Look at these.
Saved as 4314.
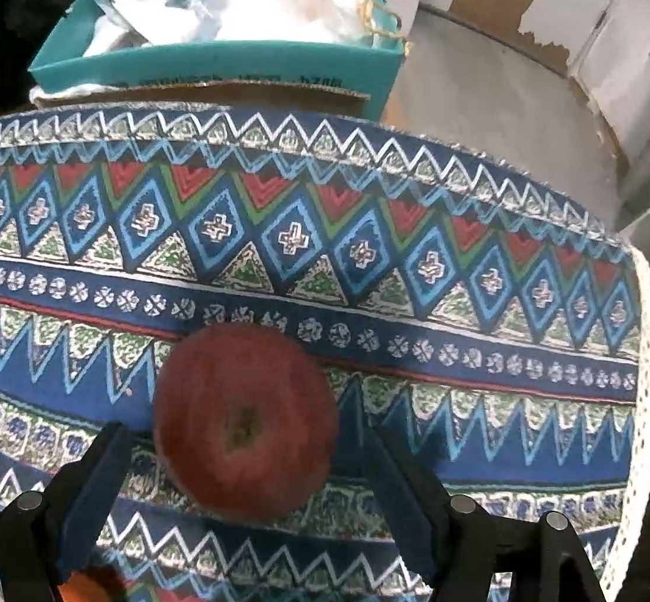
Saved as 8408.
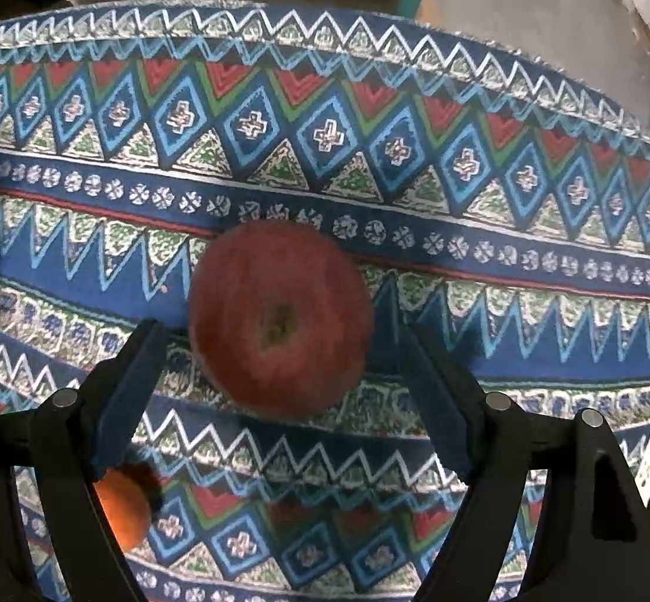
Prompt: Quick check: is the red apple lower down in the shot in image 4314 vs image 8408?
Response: yes

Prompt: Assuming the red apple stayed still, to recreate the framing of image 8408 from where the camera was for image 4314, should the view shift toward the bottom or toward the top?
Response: toward the bottom

